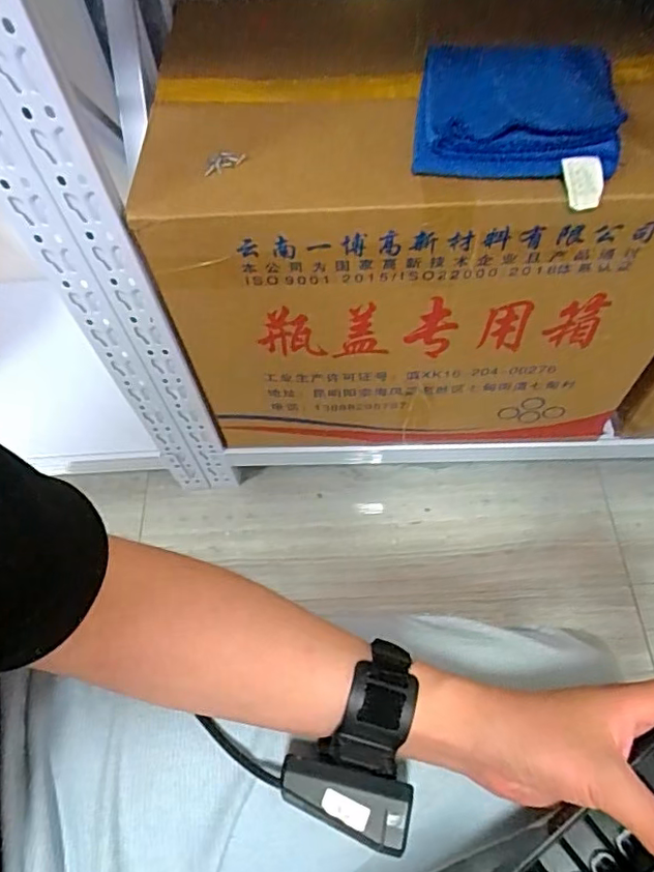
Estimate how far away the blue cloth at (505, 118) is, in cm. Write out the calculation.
Edges: (414, 123), (624, 122)
Actual span ≈ 19.6 cm
Span in the image = √((624 − 414)² + (123 − 122)²) = 210 px
Focal length ≈ 590 px
Depth = focal length × actual span / span in the image = 590 × 19.6 / 210 = 55.1 cm
